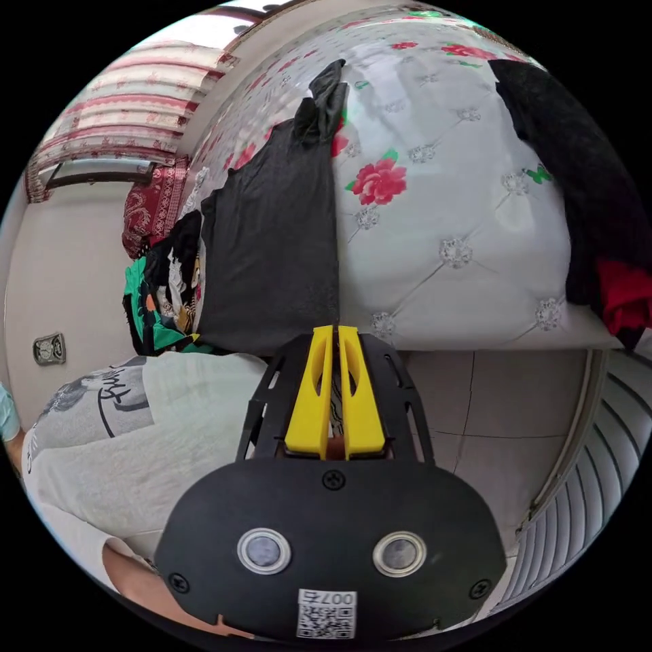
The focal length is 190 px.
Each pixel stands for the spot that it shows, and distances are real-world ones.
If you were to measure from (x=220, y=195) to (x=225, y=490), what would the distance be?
75.7 centimetres

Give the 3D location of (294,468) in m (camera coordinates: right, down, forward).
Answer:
(-0.009, 0.040, 0.047)

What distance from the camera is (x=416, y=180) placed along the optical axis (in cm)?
17.5

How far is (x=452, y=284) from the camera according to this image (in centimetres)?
17.1

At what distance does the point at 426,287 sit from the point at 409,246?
5.3 cm

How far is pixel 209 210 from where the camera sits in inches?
20.15

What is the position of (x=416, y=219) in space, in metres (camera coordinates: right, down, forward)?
(0.108, -0.134, 0.185)

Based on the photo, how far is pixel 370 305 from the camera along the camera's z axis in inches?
9.37

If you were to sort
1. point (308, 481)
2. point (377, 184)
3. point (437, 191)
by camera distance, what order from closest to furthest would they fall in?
point (308, 481), point (437, 191), point (377, 184)

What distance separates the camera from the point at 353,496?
0.040 meters

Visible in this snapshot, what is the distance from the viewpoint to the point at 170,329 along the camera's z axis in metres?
0.844

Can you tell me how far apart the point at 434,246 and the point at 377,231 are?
2.98 inches

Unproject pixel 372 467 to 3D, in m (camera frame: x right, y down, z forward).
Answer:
(0.014, 0.039, 0.047)

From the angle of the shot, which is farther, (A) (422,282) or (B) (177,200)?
(B) (177,200)

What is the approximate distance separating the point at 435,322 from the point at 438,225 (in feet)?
0.362

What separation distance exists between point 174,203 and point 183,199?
210 mm

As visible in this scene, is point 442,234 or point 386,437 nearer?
point 386,437

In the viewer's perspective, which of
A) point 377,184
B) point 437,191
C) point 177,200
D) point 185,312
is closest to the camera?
point 437,191

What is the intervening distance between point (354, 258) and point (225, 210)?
489mm

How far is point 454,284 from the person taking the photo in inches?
6.67

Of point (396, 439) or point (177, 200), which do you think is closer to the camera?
point (396, 439)

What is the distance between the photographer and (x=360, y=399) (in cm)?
7.4

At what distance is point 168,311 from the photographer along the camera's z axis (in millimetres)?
896
